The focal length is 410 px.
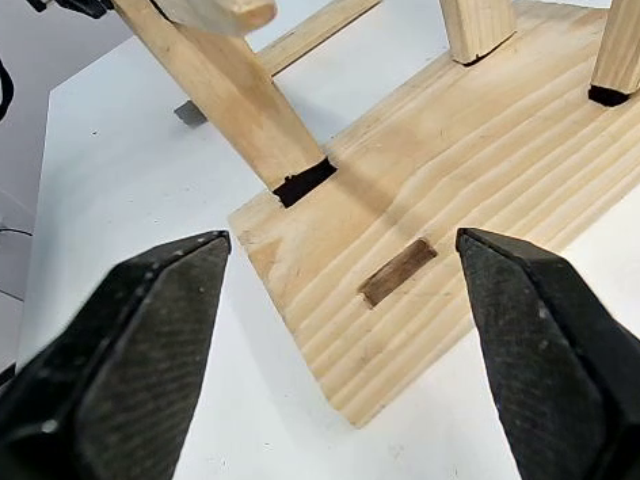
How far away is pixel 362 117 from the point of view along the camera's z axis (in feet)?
0.893

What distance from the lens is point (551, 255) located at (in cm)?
7.3

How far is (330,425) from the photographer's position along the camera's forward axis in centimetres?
16.0

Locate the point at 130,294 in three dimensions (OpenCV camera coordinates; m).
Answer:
(-0.029, 0.008, 0.065)

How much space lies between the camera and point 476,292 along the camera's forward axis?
9.3cm

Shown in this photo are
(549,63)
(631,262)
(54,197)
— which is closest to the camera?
(631,262)

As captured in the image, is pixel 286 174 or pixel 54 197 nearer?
pixel 286 174

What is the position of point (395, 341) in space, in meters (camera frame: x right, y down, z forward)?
(0.031, 0.041, 0.168)

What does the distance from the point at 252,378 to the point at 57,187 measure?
1.291ft

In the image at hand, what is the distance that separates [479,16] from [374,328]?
0.190m

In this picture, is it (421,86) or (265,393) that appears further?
(421,86)

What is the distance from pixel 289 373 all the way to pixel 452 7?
8.52 inches

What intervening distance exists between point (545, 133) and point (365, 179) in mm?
91

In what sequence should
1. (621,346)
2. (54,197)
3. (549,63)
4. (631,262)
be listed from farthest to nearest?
(54,197)
(549,63)
(631,262)
(621,346)

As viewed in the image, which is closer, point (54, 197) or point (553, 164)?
point (553, 164)

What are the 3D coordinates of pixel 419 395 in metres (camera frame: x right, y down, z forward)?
(0.037, 0.057, 0.151)

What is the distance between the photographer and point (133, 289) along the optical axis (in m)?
0.065

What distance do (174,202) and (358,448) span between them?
235mm

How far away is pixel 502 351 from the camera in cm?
7.8

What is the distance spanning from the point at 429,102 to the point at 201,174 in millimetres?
184

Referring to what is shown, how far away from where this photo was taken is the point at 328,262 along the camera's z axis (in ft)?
0.668

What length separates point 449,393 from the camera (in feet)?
0.481

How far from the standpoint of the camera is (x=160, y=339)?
6.8cm
